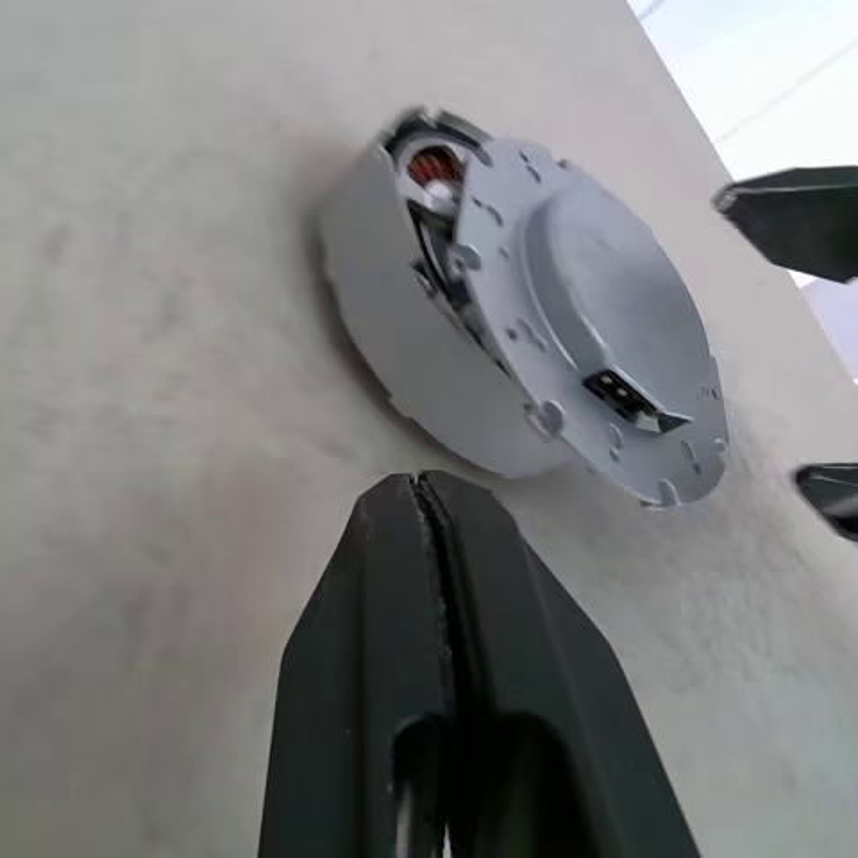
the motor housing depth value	17 centimeters.
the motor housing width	12 centimeters.
